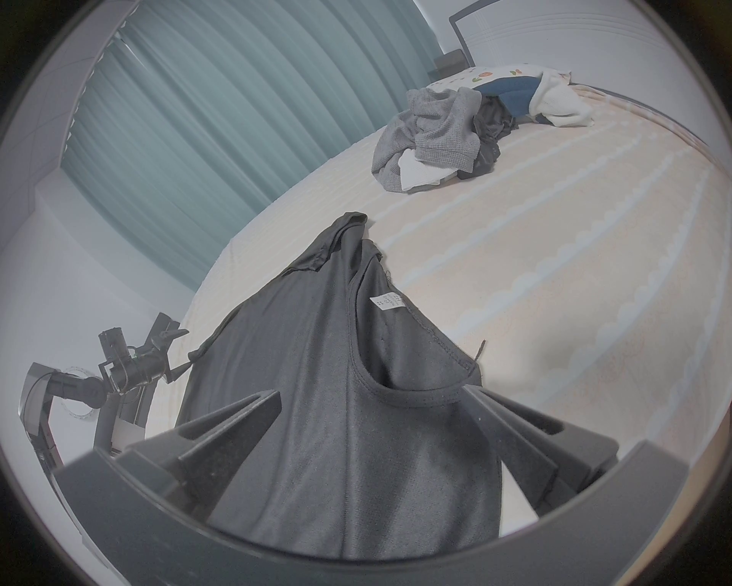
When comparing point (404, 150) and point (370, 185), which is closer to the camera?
point (404, 150)

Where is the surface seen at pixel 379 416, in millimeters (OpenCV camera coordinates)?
(12, 96, 140)

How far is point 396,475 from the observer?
10.8cm

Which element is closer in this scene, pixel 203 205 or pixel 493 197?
pixel 493 197

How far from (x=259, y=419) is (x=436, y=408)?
115 millimetres

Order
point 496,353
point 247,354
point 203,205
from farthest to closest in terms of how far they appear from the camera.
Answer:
point 203,205
point 247,354
point 496,353

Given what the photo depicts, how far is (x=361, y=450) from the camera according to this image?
0.418 feet

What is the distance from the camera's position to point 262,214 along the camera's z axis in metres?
1.089

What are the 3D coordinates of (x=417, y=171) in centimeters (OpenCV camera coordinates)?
(8.3, -19.4, 27.8)

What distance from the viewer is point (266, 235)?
0.666m

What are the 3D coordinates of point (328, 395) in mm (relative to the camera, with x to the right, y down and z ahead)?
(-35, 97, 175)

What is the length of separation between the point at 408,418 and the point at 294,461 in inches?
4.78

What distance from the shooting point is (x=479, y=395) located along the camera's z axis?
0.254ft

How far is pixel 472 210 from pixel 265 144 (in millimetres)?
1566

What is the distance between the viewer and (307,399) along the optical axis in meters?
0.182

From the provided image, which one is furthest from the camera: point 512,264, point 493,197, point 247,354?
point 247,354

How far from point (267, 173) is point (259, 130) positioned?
1.086 ft

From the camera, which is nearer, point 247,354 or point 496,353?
point 496,353

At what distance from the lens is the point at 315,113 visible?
1.019 m

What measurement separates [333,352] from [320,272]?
0.474 ft

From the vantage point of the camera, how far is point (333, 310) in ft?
0.780

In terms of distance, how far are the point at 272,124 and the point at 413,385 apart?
65.12 inches

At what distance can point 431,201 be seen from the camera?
0.886 ft
